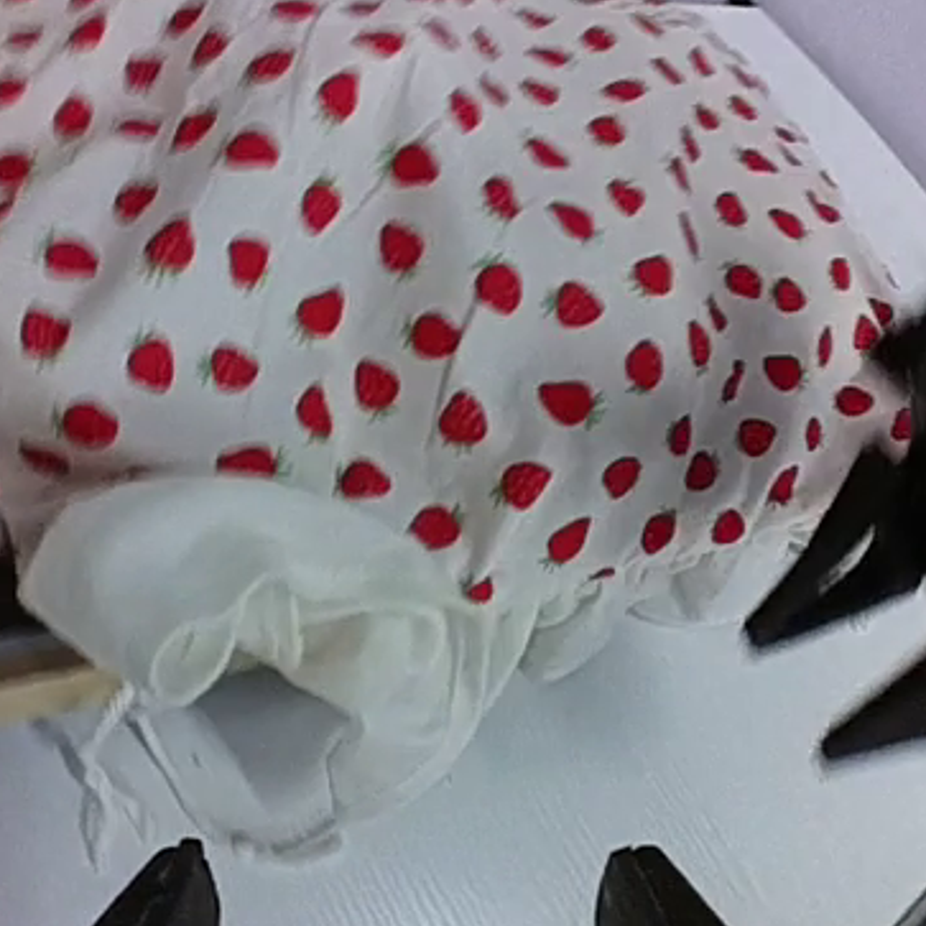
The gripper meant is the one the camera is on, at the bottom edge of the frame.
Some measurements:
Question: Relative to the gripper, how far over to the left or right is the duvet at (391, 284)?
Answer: 0.3 inches to the left

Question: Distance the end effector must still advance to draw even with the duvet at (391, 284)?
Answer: about 8.3 inches

